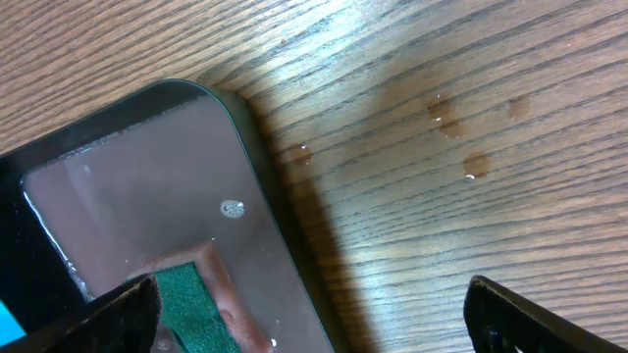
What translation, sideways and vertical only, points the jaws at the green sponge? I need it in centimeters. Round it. left by 8; down by 10
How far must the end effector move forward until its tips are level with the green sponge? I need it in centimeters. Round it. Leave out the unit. 8
